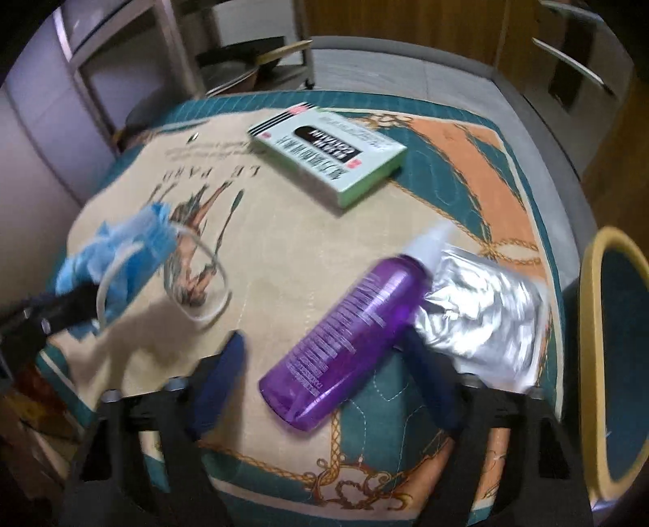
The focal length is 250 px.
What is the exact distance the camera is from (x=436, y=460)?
8.7 centimetres

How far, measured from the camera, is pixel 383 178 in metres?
0.175

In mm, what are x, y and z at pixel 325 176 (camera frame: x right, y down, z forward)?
(0, -60, 156)

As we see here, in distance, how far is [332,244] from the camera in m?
0.152

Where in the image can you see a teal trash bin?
[588, 324]

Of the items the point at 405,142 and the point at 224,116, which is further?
the point at 224,116

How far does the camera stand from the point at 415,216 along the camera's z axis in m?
0.158

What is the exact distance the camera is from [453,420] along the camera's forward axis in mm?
60

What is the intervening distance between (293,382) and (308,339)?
2.0cm

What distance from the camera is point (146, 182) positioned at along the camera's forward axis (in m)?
0.201

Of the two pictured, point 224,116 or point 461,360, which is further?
point 224,116

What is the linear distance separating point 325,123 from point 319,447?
0.225 metres

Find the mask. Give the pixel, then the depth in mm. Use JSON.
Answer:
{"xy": [117, 251], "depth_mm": 75}

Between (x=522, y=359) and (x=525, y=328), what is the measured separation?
18 mm

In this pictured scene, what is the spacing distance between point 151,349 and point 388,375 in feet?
0.457

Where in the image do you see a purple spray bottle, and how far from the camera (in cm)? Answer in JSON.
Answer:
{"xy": [353, 337], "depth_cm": 9.7}

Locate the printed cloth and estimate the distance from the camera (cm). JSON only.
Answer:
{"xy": [292, 243], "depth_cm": 15.4}

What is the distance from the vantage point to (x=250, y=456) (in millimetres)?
94

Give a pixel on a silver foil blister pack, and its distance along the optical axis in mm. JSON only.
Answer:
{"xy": [483, 308], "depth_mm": 114}

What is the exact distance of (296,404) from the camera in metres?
0.087

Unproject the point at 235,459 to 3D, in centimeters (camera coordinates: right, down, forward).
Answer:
(-4.5, 9.6, 9.3)
